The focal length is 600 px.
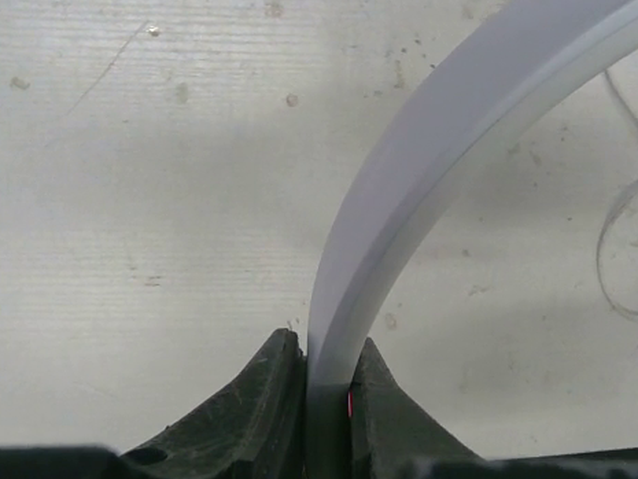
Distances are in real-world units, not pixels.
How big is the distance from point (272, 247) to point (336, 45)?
11.7 cm

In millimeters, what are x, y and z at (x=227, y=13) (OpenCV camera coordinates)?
(-47, -116, 317)

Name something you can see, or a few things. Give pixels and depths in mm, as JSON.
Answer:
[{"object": "white headband", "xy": [416, 148], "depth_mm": 90}]

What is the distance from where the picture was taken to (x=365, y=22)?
0.328m

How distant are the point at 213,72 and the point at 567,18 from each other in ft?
0.869

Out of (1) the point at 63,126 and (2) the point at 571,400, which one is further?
(2) the point at 571,400

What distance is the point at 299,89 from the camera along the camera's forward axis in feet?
1.084

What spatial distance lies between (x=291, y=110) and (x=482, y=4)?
122 mm

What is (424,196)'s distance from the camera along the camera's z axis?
0.283ft

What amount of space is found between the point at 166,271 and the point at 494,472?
32.3 cm

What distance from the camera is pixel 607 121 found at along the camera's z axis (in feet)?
1.185

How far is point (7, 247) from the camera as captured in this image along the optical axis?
1.068ft

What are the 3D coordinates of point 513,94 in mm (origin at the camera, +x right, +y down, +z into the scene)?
(26, -19, 79)

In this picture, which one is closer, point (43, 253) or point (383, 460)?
point (383, 460)

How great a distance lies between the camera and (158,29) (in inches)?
12.36

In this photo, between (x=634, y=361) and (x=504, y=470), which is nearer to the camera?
(x=504, y=470)

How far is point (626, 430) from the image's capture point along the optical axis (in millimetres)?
416

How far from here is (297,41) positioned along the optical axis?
32.5cm
